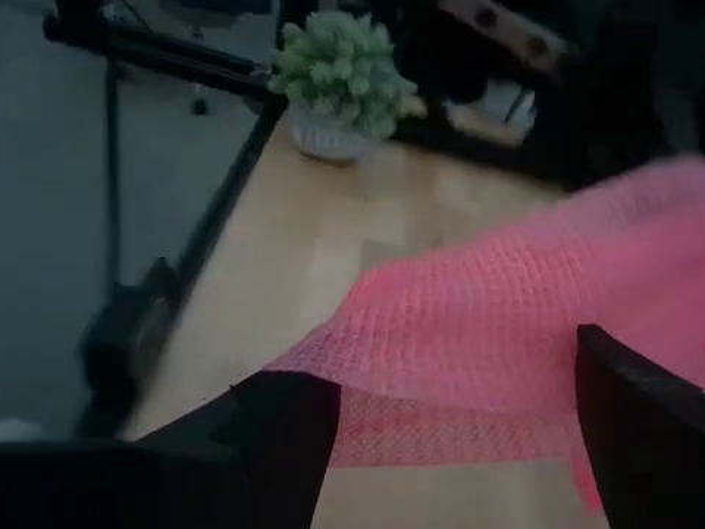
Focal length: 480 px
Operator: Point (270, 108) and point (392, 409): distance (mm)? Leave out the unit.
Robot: 559
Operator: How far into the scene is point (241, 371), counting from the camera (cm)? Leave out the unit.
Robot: 31.5
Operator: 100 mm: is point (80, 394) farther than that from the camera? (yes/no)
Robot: Yes.
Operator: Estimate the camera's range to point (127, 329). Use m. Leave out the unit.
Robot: 0.256
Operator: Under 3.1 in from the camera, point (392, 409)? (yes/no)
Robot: No.
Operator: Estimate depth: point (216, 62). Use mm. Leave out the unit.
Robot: 619
